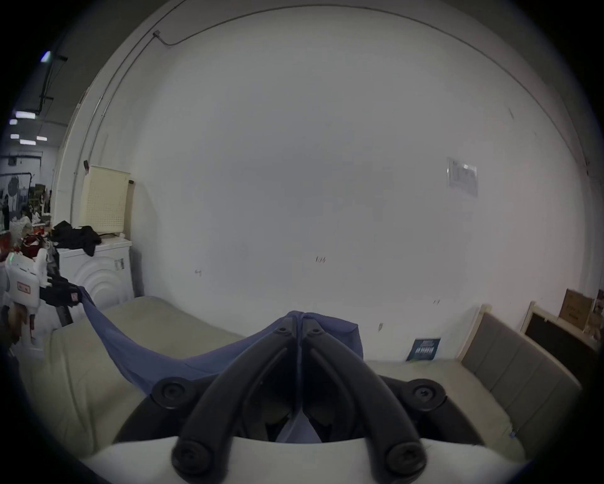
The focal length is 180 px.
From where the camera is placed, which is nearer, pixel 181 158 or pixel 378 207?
pixel 378 207

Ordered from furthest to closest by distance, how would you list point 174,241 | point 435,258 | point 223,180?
1. point 174,241
2. point 223,180
3. point 435,258

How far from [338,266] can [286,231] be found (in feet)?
0.877

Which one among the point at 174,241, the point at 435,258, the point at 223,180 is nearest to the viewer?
the point at 435,258

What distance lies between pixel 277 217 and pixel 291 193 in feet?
0.382

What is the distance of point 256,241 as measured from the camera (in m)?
0.792

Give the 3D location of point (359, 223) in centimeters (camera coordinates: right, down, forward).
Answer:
(23.7, -8.0, 71.7)

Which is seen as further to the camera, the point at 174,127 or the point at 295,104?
the point at 174,127

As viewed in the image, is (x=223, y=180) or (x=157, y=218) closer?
(x=223, y=180)

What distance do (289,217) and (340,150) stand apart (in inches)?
14.52

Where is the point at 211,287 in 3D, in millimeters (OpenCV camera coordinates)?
(-479, 240, 854)

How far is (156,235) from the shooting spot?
36.08 inches

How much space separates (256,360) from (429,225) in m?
0.849

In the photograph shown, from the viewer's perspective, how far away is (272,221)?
773 millimetres

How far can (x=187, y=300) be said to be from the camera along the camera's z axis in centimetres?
89.4

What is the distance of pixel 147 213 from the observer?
924 millimetres

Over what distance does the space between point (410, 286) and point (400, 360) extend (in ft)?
1.354

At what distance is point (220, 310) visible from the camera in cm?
85.4

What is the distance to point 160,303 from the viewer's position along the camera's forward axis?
33.03 inches

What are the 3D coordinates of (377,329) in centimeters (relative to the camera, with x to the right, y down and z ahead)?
(35.3, 40.9, 73.5)

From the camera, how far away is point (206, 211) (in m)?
0.828

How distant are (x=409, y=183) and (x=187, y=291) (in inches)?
50.52

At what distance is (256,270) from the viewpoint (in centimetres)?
80.1
